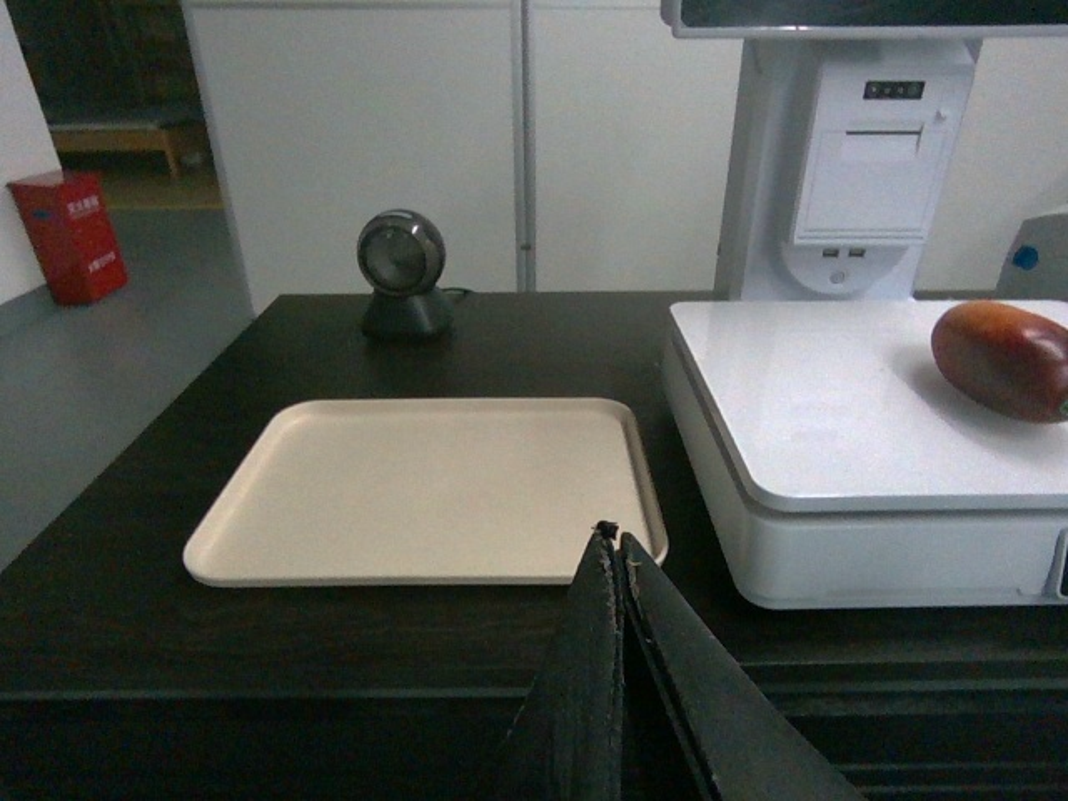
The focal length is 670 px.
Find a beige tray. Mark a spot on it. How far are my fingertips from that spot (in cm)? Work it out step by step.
Where the fingertips would meet: at (608, 568), depth: about 10.0 cm
Beige tray: at (479, 491), depth: about 48.2 cm
Forward = object depth - fingertip depth = 48.2 - 10.0 = 38.2 cm
Right of the fingertips: about -5.9 cm
Down from the fingertips: about 3.1 cm
Total distance = sqrt(forward^2 + right^2 + down^2) = sqrt(38.2^2 + (-5.9)^2 + 3.1^2) = 38.8 cm
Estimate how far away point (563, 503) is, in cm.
46.8
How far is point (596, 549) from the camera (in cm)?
9.2
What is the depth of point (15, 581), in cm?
41.1
